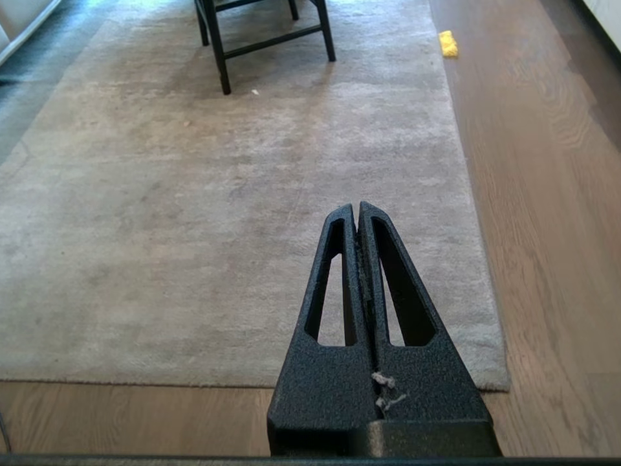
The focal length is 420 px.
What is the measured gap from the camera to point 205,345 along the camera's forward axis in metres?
0.896

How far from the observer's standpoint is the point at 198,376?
2.817ft

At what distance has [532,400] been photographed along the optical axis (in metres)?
0.755

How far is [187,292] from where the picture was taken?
3.225 feet

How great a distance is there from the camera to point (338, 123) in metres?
1.295

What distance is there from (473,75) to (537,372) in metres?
0.998

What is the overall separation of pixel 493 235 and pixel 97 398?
94.3 centimetres

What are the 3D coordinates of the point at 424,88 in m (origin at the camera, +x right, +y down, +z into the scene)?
(0.371, -0.469, 1.360)

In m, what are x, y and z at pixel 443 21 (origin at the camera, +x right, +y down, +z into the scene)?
(0.519, -0.825, 1.623)

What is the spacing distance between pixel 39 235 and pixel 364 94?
3.447 feet

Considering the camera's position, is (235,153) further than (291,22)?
No

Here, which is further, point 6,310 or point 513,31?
point 513,31

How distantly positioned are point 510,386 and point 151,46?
5.776 feet

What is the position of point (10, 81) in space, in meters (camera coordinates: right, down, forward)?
(-1.194, -0.602, 1.694)

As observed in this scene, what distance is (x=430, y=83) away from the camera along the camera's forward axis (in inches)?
54.21

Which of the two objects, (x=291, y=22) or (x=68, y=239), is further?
(x=291, y=22)

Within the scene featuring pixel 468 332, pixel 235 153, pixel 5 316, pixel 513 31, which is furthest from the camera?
pixel 513 31

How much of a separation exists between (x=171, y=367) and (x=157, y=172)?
2.018 ft

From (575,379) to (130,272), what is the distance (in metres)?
0.995

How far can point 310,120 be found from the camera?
1.320 metres

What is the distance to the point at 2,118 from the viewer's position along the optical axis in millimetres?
1538

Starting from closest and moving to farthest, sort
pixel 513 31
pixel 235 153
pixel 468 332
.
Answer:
1. pixel 468 332
2. pixel 235 153
3. pixel 513 31

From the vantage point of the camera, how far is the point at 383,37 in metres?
1.591
